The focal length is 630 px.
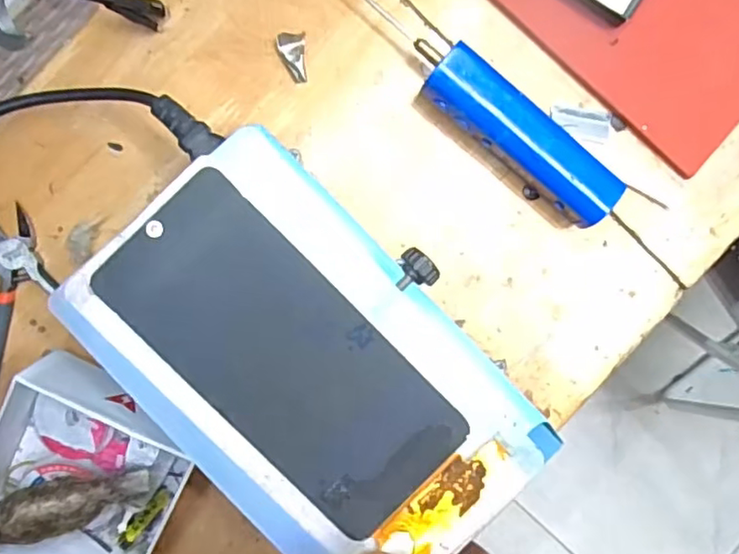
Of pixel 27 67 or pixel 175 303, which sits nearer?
pixel 175 303

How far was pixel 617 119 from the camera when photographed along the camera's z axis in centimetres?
38.7

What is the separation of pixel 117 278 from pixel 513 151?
22.8 cm

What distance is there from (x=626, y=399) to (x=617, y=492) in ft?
0.561

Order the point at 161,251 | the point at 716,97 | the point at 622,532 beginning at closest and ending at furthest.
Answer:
the point at 161,251 < the point at 716,97 < the point at 622,532

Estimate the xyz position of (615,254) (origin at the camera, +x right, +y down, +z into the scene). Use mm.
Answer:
(155, -14, 395)

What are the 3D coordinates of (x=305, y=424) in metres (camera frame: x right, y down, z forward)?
(-0.026, 0.059, 0.250)

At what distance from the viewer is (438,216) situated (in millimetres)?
388

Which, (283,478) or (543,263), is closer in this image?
(283,478)

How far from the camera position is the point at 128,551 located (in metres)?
0.370

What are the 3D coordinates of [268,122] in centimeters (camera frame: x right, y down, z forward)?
(-6.0, -9.1, 37.0)

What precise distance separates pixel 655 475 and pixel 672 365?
0.677 ft

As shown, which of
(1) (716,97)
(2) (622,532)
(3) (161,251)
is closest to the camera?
(3) (161,251)

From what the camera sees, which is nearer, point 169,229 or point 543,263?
point 169,229

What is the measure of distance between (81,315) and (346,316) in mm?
103

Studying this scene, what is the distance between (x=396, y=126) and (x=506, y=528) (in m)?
0.958

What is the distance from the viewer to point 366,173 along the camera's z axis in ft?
1.260

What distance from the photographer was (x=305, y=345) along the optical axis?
0.248m

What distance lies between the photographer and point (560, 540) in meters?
1.138

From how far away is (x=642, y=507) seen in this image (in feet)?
3.761

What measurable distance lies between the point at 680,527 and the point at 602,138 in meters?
1.034

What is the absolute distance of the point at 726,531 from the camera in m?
1.153

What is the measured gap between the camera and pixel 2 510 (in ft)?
1.051
